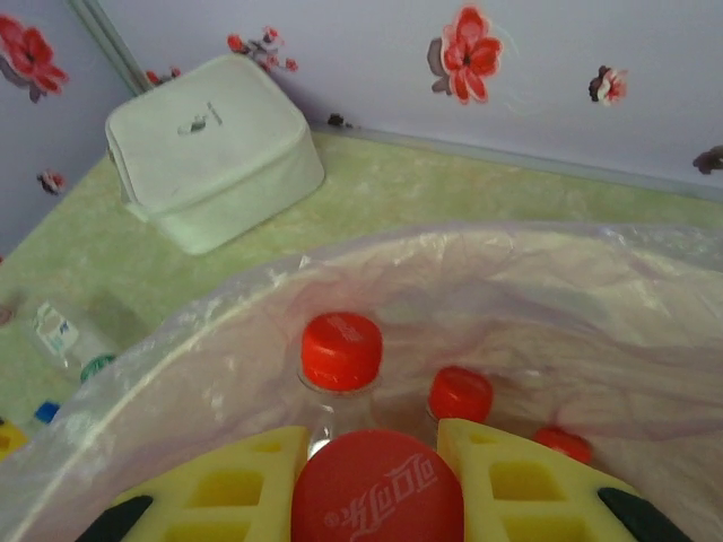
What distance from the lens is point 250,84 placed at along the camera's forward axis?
593 millimetres

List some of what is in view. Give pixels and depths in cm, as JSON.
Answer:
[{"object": "red-capped bottle", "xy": [377, 497], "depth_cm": 7.1}]

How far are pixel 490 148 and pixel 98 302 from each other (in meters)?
0.548

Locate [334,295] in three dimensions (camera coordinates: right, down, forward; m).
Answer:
(-0.011, 0.008, 0.160)

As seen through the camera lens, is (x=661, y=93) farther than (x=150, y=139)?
No

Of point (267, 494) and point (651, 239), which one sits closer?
point (267, 494)

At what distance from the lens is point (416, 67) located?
54.5cm

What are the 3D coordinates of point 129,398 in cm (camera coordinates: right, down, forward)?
(-7.3, 3.9, 13.5)

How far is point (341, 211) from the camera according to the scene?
56.2 cm

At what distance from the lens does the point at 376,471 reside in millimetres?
75

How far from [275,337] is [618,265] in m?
0.116

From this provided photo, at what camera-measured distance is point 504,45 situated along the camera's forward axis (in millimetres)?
478

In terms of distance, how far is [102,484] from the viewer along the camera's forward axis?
0.432 ft

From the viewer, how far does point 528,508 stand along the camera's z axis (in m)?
0.062

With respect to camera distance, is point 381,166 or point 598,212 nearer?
point 598,212

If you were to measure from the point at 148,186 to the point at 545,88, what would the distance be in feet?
1.550

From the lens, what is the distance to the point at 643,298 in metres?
0.135

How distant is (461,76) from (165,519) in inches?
22.09
